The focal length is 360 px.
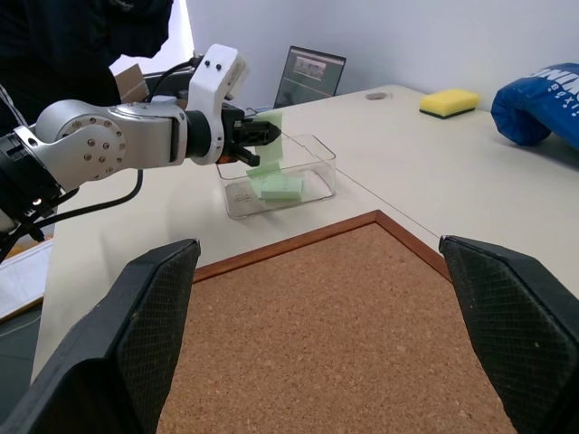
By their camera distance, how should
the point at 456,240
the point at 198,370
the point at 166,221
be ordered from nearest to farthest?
1. the point at 456,240
2. the point at 198,370
3. the point at 166,221

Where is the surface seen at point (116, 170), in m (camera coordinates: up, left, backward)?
(0.040, 0.147, -0.308)

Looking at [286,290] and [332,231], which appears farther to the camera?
[332,231]

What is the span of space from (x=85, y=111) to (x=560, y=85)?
1.899ft

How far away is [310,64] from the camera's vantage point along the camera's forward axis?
115.6 centimetres

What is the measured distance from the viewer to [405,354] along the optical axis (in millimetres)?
249

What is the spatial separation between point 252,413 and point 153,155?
237 millimetres

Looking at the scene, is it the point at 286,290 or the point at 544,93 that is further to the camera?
the point at 544,93

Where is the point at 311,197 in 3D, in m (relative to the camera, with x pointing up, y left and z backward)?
(0.025, -0.036, -0.470)

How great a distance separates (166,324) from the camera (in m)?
0.07

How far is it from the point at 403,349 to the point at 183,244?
215mm

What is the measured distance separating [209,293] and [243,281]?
0.03 meters

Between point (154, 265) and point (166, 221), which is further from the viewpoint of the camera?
point (166, 221)

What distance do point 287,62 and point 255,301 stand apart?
114.5 cm

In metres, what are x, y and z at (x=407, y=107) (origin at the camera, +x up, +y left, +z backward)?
(0.239, -0.268, -0.766)

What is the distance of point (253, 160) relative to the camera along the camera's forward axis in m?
0.41

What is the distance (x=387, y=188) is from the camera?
0.48m

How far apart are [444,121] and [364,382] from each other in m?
0.58

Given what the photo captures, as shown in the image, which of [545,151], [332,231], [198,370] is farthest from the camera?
[545,151]

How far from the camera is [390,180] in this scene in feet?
1.63

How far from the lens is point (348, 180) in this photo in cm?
50.6

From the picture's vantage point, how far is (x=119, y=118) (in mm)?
296

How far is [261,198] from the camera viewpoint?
0.46 meters
